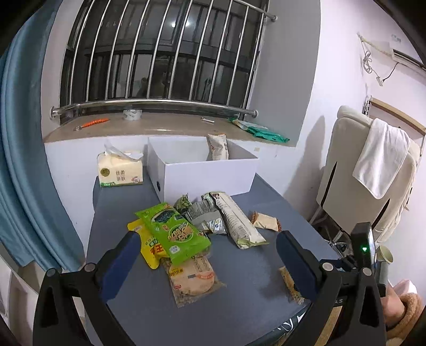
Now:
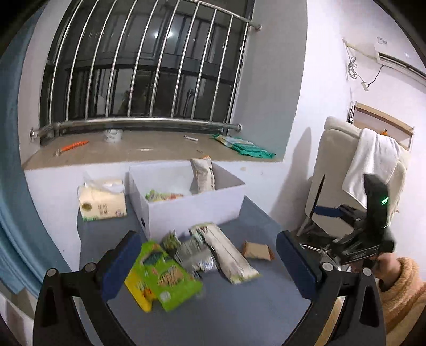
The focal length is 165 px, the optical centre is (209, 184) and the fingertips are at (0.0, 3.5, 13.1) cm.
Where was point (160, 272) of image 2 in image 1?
[171, 228]
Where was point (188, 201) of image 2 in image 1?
[203, 166]
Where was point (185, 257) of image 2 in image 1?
[196, 215]
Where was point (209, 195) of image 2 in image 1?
[222, 163]
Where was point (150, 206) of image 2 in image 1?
[167, 166]
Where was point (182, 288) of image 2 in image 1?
[191, 243]
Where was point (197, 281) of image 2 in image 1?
[206, 238]
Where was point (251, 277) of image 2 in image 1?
[258, 243]
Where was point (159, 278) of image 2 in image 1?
[170, 234]
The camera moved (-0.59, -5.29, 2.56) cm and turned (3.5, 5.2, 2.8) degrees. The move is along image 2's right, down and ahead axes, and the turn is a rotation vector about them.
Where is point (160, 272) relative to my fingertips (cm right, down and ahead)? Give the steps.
In image 1: (171, 228)
Lens distortion: too large to triangulate
Estimated depth: about 24.5 cm
Right of the camera: about -8.5 cm
Down from the camera: about 15.2 cm
From the fingertips = (right, down, depth) - fingertips = (-8.5, 15.2, 24.5) - (0.0, 3.5, 13.1) = (-8.5, 11.7, 11.4) cm
Is that point where the fingertips would close? no
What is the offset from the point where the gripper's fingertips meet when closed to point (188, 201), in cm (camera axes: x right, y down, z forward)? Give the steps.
In image 1: (203, 166)
Lens distortion: small
Corrected for the turn = (203, 166) rotated by (-3.5, -5.2, -2.8) degrees = (187, 177)
Disparity in y = 177 - 201 = -24 px
Pixels from centre = 177 - 184 = -7 px
Depth = (focal length * move down - pixels from centre * move ahead) / disparity = (165 * (-5.29) - (-7) * 2.56) / (-24) = (-872.85 - (-17.92)) / (-24) = -854.93 / (-24) = 35.6 cm
Right of the camera: about -4.7 cm
Down from the camera: about 3.8 cm
From the fingertips = (right, down, depth) - fingertips = (-4.7, 3.8, 35.6) - (0.0, 3.5, 13.1) = (-4.7, 0.3, 22.5) cm
Is that point where the fingertips would close? no
